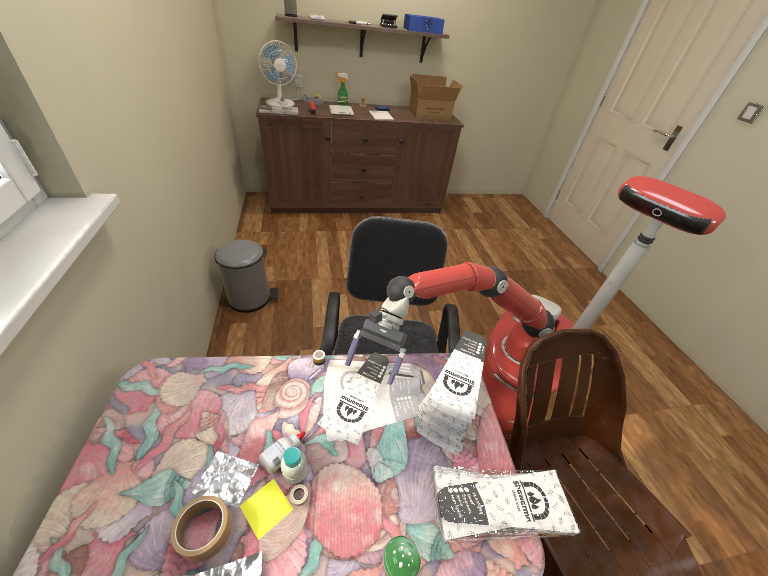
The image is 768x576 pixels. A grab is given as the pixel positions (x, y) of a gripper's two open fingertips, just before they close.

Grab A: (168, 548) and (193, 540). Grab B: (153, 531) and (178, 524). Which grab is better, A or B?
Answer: A

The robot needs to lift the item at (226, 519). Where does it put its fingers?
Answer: [[174, 561], [192, 542]]

